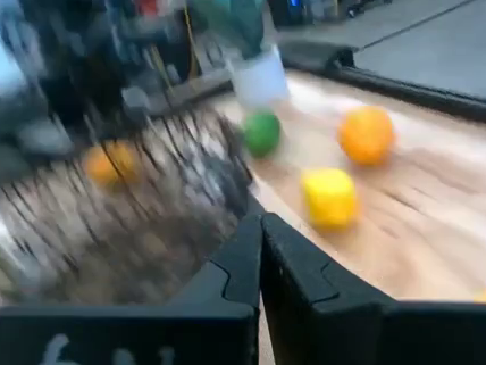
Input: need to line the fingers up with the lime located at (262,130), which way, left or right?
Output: Right.
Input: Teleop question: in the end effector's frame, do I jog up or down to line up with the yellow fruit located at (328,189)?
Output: Down.
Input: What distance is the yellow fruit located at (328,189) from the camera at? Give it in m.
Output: 0.310 m.
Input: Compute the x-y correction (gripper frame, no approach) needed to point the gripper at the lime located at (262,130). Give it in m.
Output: 0.039 m to the right and 0.064 m down.
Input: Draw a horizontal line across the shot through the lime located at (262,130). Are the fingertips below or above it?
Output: Below.
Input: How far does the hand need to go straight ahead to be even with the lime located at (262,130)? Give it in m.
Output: 0.358 m.
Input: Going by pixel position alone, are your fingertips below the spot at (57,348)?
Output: No.
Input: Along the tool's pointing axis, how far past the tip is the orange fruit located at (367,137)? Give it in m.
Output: 0.260 m.
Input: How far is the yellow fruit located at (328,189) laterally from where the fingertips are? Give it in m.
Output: 0.078 m to the right.
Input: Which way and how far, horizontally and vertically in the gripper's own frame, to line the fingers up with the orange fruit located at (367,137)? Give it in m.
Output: 0.133 m to the right and 0.045 m down.
